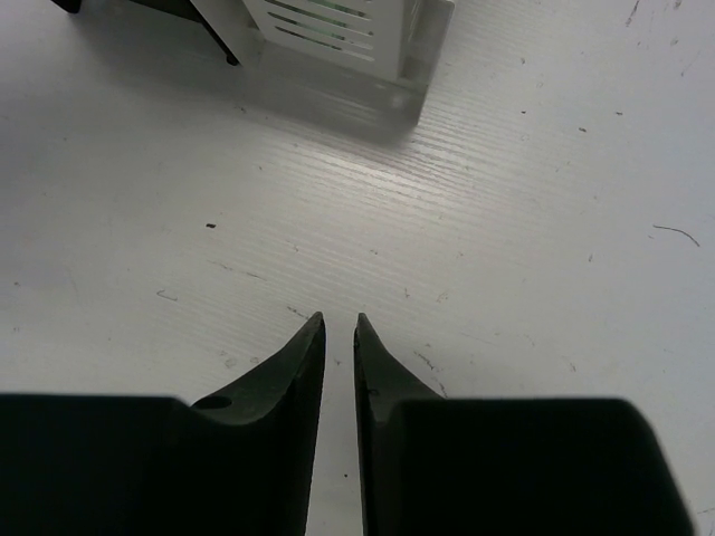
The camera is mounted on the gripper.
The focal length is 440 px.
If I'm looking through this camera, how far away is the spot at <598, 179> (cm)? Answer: ~24.9 cm
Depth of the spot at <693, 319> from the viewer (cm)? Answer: ~25.3 cm
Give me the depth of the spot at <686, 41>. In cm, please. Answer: ~24.2 cm
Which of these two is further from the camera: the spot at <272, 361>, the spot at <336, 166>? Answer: the spot at <336, 166>
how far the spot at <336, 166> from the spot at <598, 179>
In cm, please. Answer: ~15.1 cm
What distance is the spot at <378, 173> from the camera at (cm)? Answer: ~25.5 cm
